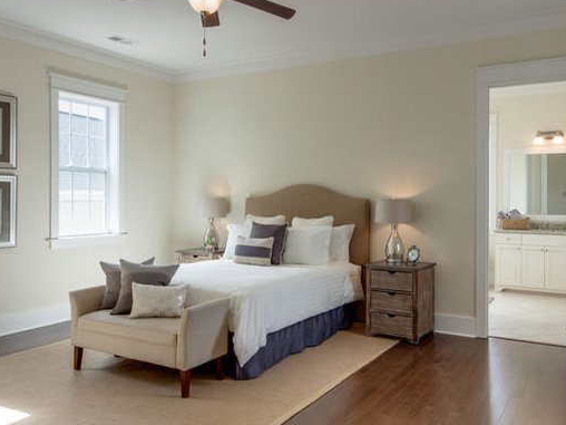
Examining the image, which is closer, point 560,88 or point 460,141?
point 460,141

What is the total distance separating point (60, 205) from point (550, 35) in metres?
5.03

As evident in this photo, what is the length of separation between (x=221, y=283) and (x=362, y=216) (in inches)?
76.8

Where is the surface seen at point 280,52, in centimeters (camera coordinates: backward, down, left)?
(-594, -176, 2)

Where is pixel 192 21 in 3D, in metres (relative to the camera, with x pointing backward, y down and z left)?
(-4.92, -1.73, 0.81)

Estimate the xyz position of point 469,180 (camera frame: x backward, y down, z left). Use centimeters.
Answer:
(-499, -31, -176)

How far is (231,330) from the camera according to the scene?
386cm

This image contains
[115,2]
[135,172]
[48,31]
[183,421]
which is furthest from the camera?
[135,172]

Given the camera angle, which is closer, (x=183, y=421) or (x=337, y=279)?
(x=183, y=421)

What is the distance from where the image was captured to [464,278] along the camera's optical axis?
504 centimetres

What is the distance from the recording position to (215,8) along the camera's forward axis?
11.1 feet

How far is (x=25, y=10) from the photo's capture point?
4736 millimetres

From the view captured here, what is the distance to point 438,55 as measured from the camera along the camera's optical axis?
16.9 feet

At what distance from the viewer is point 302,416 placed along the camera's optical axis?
10.7 feet

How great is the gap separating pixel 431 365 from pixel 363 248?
1599 millimetres

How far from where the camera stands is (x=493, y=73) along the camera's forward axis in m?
4.85

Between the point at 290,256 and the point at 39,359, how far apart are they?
7.54ft

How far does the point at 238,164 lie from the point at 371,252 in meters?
2.00

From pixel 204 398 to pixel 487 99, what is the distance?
11.7ft

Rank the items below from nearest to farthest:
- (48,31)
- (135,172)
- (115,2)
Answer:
(115,2) < (48,31) < (135,172)

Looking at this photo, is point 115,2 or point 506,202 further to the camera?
point 506,202

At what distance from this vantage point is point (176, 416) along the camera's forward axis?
3.26 m

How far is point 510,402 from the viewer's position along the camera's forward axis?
11.2 feet
